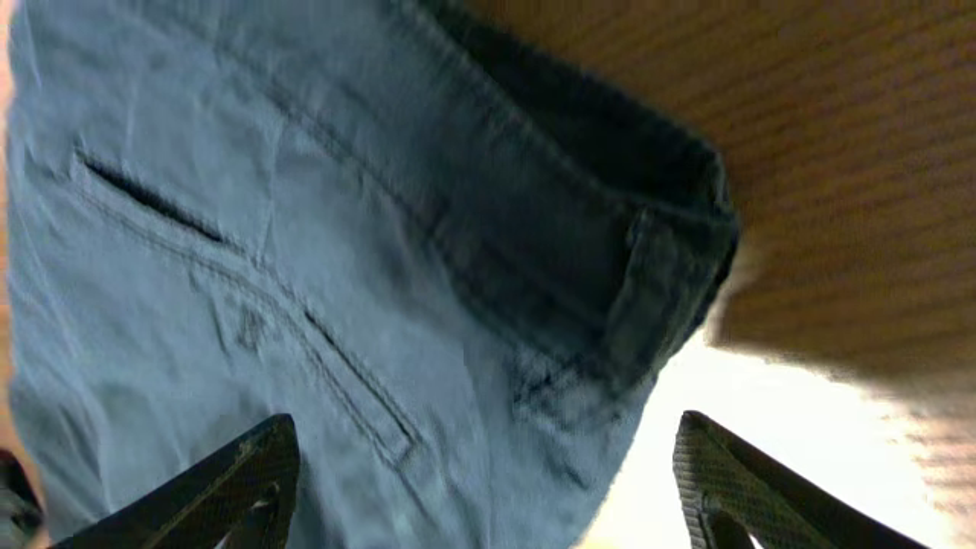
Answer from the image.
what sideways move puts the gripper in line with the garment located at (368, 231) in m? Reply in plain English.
For the fingers to line up with the garment, the hand should shift 0.027 m left.
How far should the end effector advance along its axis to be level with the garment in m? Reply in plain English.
The approach-axis offset between the TCP and the garment is 0.037 m.
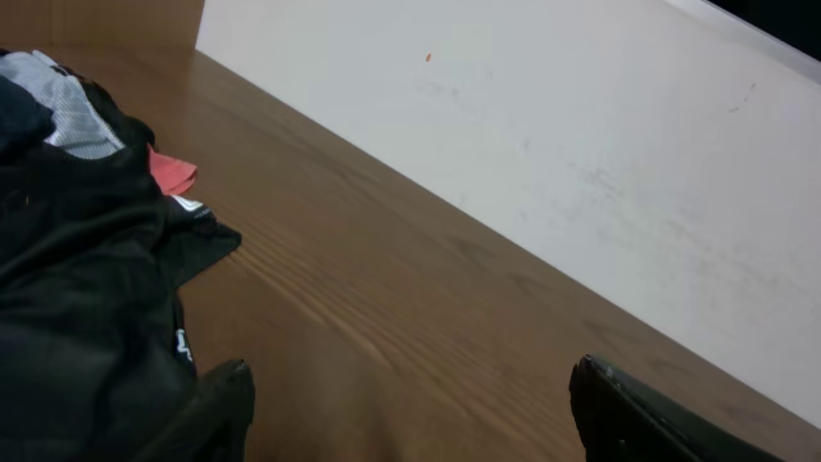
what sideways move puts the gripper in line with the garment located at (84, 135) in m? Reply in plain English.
For the fingers to line up with the garment located at (84, 135), the hand should shift 0.268 m left.
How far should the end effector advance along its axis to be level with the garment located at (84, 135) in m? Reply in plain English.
The approach-axis offset between the TCP and the garment located at (84, 135) is 0.264 m.
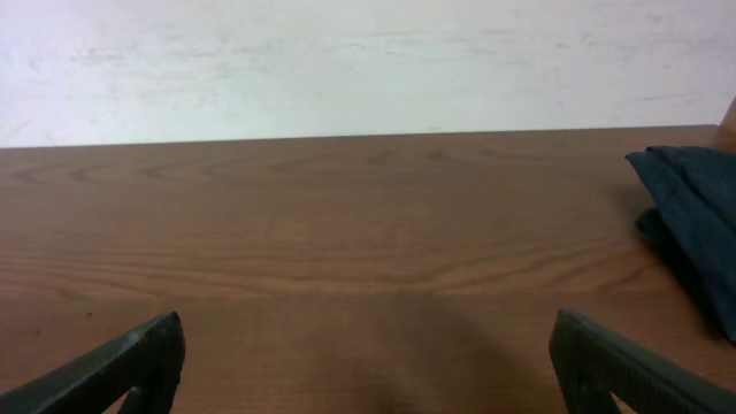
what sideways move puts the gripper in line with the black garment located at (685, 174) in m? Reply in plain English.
For the fingers to line up with the black garment, the hand should shift 0.275 m right.
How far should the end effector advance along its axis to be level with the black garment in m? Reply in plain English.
The approach-axis offset between the TCP and the black garment is 0.231 m.
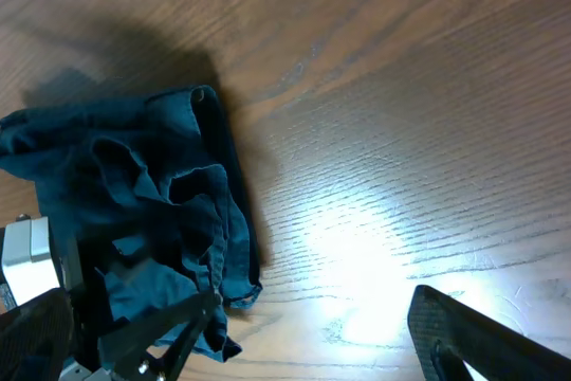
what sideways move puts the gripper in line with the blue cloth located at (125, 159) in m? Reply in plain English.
For the fingers to line up with the blue cloth, the hand should shift 0.092 m left.
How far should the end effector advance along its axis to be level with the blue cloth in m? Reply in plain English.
The approach-axis offset between the TCP and the blue cloth is 0.190 m.
